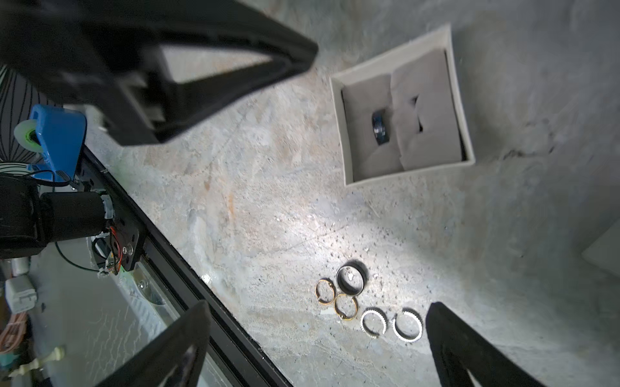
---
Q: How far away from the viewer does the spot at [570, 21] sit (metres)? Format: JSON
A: {"result_m": 0.121}
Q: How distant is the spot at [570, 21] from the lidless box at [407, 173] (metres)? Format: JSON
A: {"result_m": 0.115}
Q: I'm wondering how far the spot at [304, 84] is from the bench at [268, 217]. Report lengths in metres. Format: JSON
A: {"result_m": 0.120}
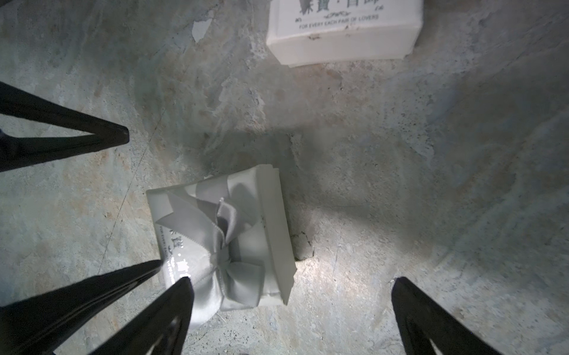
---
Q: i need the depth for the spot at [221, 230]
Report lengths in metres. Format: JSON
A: {"result_m": 0.106}
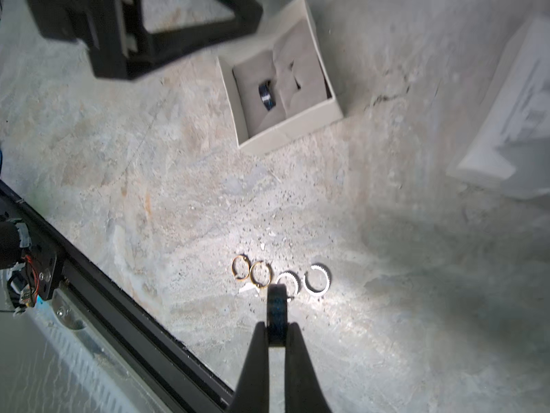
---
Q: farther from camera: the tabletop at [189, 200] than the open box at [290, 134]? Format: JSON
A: {"result": true}
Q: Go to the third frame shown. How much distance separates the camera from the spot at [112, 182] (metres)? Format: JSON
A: {"result_m": 0.273}
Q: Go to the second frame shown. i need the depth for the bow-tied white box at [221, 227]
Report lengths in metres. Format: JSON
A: {"result_m": 0.107}
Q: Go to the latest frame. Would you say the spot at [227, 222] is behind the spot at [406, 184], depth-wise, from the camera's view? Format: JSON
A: {"result": true}
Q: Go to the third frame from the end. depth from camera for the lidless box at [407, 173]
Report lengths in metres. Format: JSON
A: {"result_m": 0.149}
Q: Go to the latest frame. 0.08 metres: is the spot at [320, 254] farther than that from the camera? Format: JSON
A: {"result": true}
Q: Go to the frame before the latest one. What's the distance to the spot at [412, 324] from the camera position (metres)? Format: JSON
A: {"result_m": 0.081}
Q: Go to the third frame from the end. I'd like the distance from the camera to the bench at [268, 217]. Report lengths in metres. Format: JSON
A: {"result_m": 0.213}
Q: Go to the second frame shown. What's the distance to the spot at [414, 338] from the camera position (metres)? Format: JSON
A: {"result_m": 0.081}
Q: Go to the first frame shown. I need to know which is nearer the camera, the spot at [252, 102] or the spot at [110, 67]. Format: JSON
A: {"result": "spot at [110, 67]"}
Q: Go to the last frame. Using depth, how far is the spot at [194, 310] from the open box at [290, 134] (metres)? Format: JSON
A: {"result_m": 0.175}
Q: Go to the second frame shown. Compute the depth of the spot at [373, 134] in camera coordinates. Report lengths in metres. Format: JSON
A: {"result_m": 0.128}
